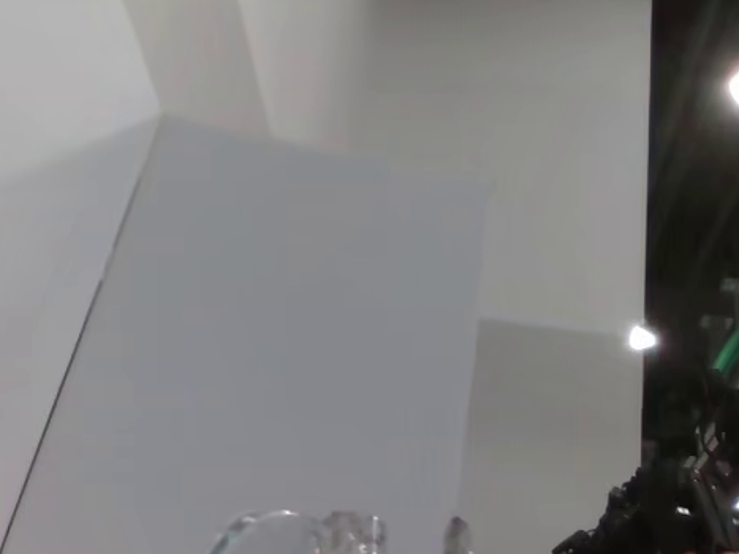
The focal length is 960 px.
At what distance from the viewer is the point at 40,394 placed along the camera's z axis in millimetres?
883

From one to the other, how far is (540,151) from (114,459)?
6.202 feet

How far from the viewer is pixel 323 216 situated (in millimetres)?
1045

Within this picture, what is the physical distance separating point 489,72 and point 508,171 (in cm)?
34.4

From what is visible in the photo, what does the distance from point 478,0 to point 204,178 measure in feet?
6.513

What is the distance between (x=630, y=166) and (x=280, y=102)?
1.095 meters

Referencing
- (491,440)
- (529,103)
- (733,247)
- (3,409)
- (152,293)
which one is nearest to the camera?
(3,409)

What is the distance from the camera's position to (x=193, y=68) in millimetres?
1330

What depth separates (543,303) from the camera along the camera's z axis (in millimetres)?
2352

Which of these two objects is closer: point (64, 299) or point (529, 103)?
point (64, 299)

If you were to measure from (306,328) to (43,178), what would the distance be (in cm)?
28.5

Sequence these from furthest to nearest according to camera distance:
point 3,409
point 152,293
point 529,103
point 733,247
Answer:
point 733,247 → point 529,103 → point 152,293 → point 3,409

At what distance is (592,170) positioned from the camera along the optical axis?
8.305 ft

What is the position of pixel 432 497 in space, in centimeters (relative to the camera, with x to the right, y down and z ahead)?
(5.7, 20.0, 86.9)

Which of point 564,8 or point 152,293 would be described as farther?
point 564,8

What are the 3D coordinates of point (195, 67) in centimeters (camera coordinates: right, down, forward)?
(-23.9, -28.9, 133.5)

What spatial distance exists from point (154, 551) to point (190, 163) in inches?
17.16

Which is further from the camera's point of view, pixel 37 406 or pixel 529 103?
pixel 529 103

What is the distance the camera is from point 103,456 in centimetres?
88.5

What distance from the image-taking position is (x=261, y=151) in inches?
43.03

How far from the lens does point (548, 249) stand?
242.3 cm

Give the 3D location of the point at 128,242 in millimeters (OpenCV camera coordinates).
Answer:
(-252, -36, 1015)

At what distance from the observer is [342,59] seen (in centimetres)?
239.4
